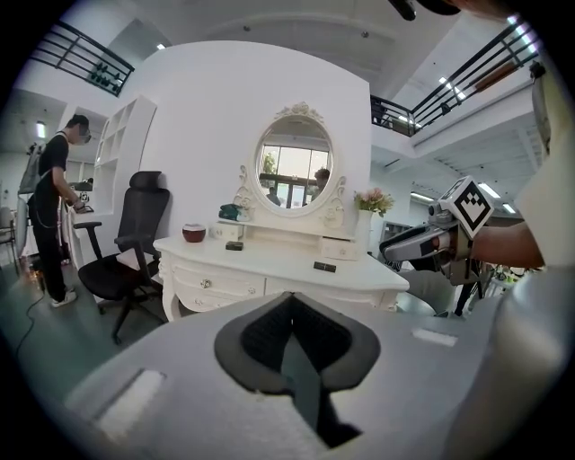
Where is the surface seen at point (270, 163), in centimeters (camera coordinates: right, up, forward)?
(-11.3, 38.7, 78.9)

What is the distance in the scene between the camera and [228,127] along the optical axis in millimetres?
747

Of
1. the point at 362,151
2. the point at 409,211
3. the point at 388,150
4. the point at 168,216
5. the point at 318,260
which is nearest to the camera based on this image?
the point at 318,260

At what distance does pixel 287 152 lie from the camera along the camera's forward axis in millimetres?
773

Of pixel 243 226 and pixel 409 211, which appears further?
pixel 409 211

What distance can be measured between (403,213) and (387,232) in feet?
2.66

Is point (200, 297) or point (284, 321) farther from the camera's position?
point (200, 297)

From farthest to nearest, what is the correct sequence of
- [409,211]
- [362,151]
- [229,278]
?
[409,211]
[362,151]
[229,278]

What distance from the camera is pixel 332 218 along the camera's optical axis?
2.450ft

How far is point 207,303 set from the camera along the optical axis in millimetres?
432

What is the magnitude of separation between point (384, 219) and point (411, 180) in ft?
5.31

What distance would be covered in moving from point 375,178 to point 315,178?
142.70 inches

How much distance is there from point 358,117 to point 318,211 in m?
0.71

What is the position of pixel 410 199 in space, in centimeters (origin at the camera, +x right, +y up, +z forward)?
(372.6, 85.7, 333.3)

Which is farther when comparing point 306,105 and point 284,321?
point 306,105

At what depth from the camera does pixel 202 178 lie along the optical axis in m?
0.81

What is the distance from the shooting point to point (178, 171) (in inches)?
32.71

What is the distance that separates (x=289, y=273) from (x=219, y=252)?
0.884ft

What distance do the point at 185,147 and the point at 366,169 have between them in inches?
51.06

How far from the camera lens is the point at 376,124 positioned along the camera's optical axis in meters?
2.27

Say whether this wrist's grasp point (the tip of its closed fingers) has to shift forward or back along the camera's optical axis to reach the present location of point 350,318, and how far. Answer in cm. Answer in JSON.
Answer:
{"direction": "back", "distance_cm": 4.6}

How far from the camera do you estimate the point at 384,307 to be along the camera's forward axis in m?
0.38

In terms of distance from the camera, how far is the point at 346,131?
709 millimetres

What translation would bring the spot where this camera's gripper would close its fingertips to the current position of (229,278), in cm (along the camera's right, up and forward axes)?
(-20.6, -11.7, 30.3)

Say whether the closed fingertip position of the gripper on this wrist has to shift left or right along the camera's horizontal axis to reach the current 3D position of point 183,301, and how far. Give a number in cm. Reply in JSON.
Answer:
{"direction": "left", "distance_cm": 44.7}

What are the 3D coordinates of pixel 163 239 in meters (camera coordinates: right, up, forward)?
(-0.548, -0.056, 0.469)

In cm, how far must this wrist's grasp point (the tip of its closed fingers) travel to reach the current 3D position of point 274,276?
30.4
